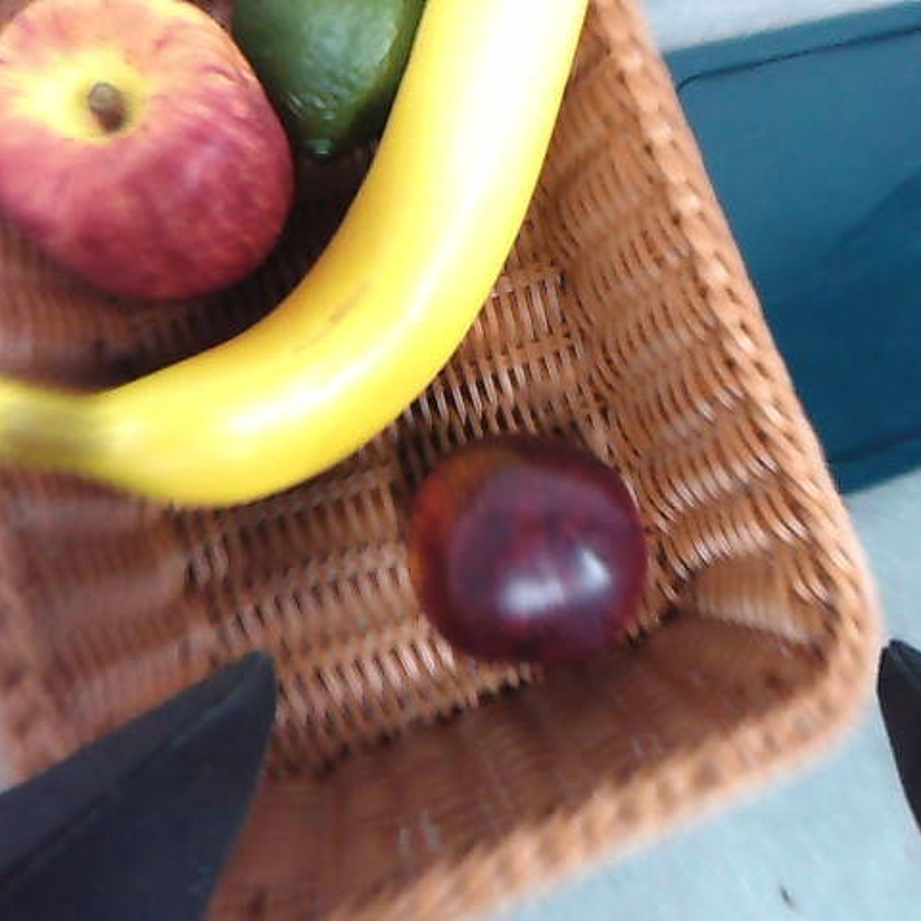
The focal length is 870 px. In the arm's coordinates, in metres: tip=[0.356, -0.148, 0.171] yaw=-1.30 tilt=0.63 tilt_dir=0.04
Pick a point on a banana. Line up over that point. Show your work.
Banana: at (334, 329)
Spot straight below the gripper: (526, 676)
Error right in the picture ≈ -0.050 m
Error up in the picture ≈ 0.085 m
Picture right, in the arm's axes = (cos(yaw), sin(yaw)) = (cos(-1.30), sin(-1.30)) = (0.267, -0.964)
Picture up, in the arm's axes = (-sin(yaw), cos(yaw)) = (0.964, 0.267)
Move = error right * picture right + error up * picture up = -0.050 * (0.267, -0.964) + 0.085 * (0.964, 0.267) = (0.069, 0.071) m
Goal = tip + move = (0.356, -0.148) + (0.069, 0.071) = (0.425, -0.077) m
Length of the move = sqrt(0.069^2 + 0.071^2) = 0.099 m
Lined up before moving (within 0.02 m)? 0.099 >= 0.02, so no
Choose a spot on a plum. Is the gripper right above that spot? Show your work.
Plum: at (524, 549)
Spot straight below the gripper: (526, 676)
Error right in the picture ≈ -0.002 m
Error up in the picture ≈ 0.029 m
Picture right, in the arm's axes = (cos(yaw), sin(yaw)) = (cos(-1.30), sin(-1.30)) = (0.267, -0.964)
Picture up, in the arm's axes = (-sin(yaw), cos(yaw)) = (0.964, 0.267)
Move = error right * picture right + error up * picture up = -0.002 * (0.267, -0.964) + 0.029 * (0.964, 0.267) = (0.027, 0.010) m
Goal = tip + move = (0.356, -0.148) + (0.027, 0.010) = (0.383, -0.138) m
Length of the move = sqrt(0.027^2 + 0.010^2) = 0.029 m
Lined up (within 0.02 m)? 0.029 >= 0.02, so no
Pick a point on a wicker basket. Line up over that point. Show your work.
Wicker basket: at (758, 461)
Spot straight below the gripper: (526, 676)
Error right in the picture ≈ 0.061 m
Error up in the picture ≈ 0.056 m
Picture right, in the arm's axes = (cos(yaw), sin(yaw)) = (cos(-1.30), sin(-1.30)) = (0.267, -0.964)
Picture up, in the arm's axes = (-sin(yaw), cos(yaw)) = (0.964, 0.267)
Move = error right * picture right + error up * picture up = 0.061 * (0.267, -0.964) + 0.056 * (0.964, 0.267) = (0.070, -0.044) m
Goal = tip + move = (0.356, -0.148) + (0.070, -0.044) = (0.426, -0.192) m
Length of the move = sqrt(0.070^2 + (-0.044)^2) = 0.083 m
Lined up before moving (within 0.02 m)? 0.083 >= 0.02, so no
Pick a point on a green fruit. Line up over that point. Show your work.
Green fruit: at (334, 60)
Spot straight below the gripper: (526, 676)
Error right in the picture ≈ -0.053 m
Error up in the picture ≈ 0.159 m
Picture right, in the arm's axes = (cos(yaw), sin(yaw)) = (cos(-1.30), sin(-1.30)) = (0.267, -0.964)
Picture up, in the arm's axes = (-sin(yaw), cos(yaw)) = (0.964, 0.267)
Move = error right * picture right + error up * picture up = -0.053 * (0.267, -0.964) + 0.159 * (0.964, 0.267) = (0.139, 0.094) m
Goal = tip + move = (0.356, -0.148) + (0.139, 0.094) = (0.495, -0.054) m
Length of the move = sqrt(0.139^2 + 0.094^2) = 0.168 m
Lined up before moving (within 0.02 m)? 0.168 >= 0.02, so no
